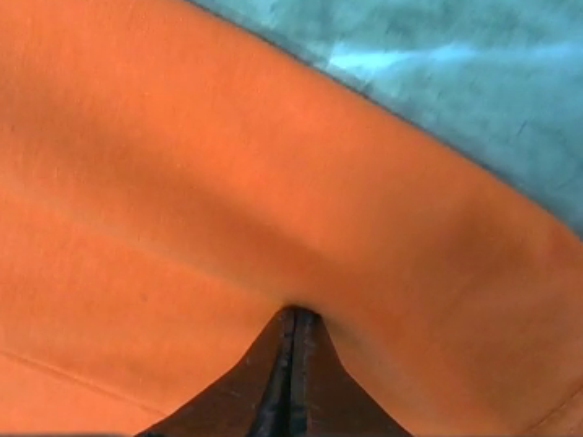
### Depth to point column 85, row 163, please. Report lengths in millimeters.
It's about 132 mm away.

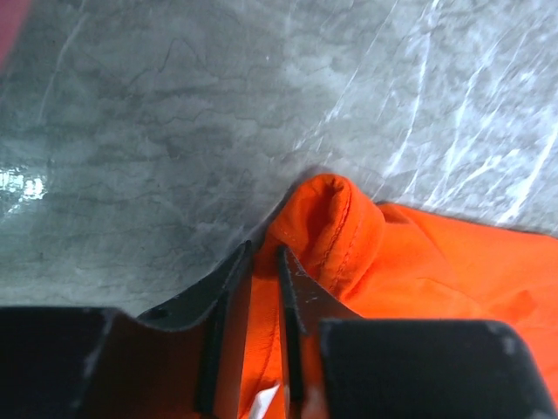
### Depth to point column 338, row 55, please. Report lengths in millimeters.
It's about 134 mm away.

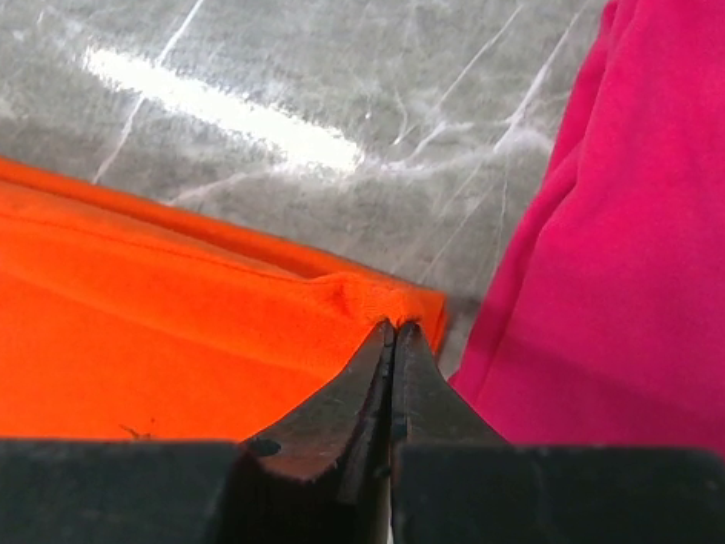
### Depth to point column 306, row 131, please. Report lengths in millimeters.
It's about 217 mm away.

